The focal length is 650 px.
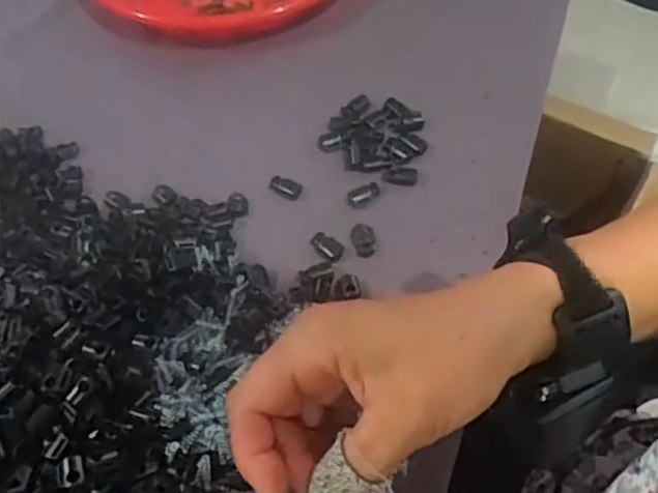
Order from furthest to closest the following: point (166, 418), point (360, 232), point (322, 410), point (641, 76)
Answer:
1. point (641, 76)
2. point (360, 232)
3. point (166, 418)
4. point (322, 410)

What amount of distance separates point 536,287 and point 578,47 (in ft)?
3.96

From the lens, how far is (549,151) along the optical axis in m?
0.85

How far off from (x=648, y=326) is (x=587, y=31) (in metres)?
1.18

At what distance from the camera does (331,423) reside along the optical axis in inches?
11.59

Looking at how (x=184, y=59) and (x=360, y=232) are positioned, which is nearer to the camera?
(x=360, y=232)

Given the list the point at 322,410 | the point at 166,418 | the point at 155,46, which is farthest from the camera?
the point at 155,46

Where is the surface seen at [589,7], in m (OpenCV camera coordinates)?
(0.542, -0.498, 1.348)

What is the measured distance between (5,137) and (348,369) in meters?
0.34

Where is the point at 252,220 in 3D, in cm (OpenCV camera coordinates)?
(-4.9, -1.7, 41.8)

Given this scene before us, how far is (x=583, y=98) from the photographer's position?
1.39 m

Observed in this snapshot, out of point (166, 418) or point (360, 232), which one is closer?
point (166, 418)

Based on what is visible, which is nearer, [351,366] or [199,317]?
[351,366]

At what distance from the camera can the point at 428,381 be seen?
246 mm

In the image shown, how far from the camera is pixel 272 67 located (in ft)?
1.76

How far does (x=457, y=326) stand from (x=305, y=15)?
36.0 cm

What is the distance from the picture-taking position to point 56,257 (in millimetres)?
374

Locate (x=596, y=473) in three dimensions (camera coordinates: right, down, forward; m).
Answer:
(0.166, 0.141, 0.402)

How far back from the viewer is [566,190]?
92.2cm

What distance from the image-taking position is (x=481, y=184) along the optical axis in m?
0.42

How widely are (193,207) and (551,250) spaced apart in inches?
9.19

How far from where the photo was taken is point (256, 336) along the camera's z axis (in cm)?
36.2

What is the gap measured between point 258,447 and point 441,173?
0.788 ft
